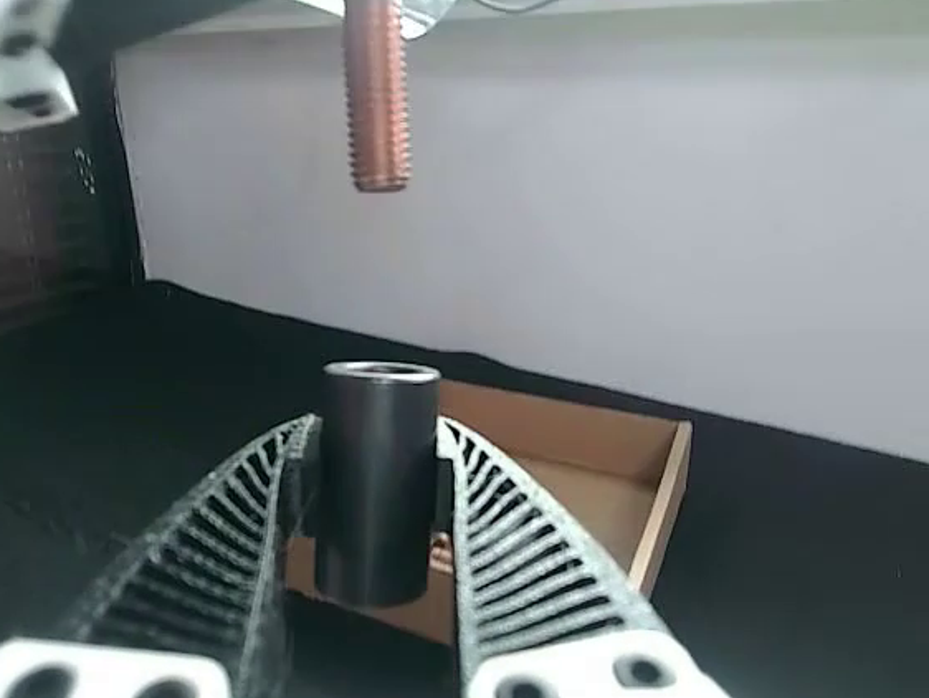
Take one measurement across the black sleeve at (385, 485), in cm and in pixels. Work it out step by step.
Real span: about 2.0 cm
Opposite edges: (321, 481), (436, 489)
Span in pixels = sqrt((436 - 321)^2 + (489 - 481)^2) = 115 px
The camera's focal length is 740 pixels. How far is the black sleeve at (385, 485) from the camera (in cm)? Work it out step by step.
Depth = focal length * real span / span in pixels = 740 * 2.0 / 115 = 12.9 cm
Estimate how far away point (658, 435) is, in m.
0.417
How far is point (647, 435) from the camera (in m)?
0.419
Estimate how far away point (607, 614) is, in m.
0.086
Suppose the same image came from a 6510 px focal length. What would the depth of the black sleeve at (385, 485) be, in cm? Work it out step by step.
Depth = focal length * real span / span in pixels = 6510 * 2.0 / 115 = 113.2 cm
